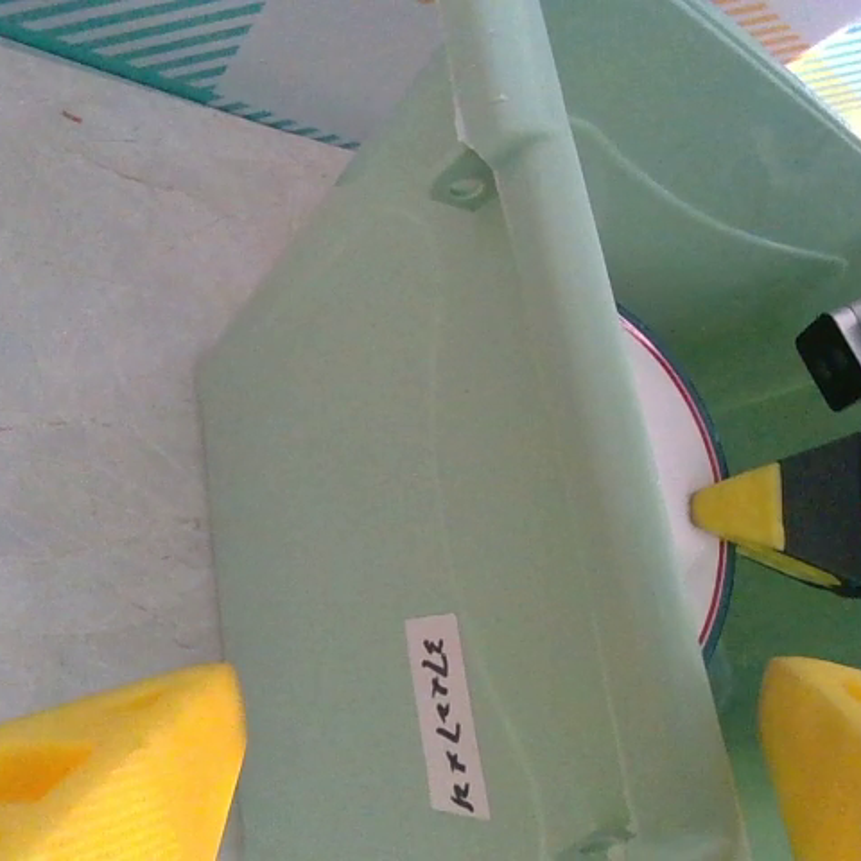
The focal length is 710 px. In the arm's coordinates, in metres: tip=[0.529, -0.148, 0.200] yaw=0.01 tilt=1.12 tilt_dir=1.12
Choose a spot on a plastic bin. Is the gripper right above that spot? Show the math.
Plastic bin: at (426, 443)
Spot straight below the gripper: (104, 755)
Error right in the picture ≈ 0.007 m
Error up in the picture ≈ 0.051 m
Picture right, in the arm's axes = (cos(yaw), sin(yaw)) = (cos(0.01), sin(0.01)) = (1.000, 0.010)
Picture up, in the arm's axes = (-sin(yaw), cos(yaw)) = (-0.010, 1.000)
Move = error right * picture right + error up * picture up = 0.007 * (1.000, 0.010) + 0.051 * (-0.010, 1.000) = (0.006, 0.051) m
Goal = tip + move = (0.529, -0.148) + (0.006, 0.051) = (0.535, -0.097) m
Distance to move = sqrt(0.006^2 + 0.051^2) = 0.051 m
Lined up (within 0.02 m)? 0.051 >= 0.02, so no
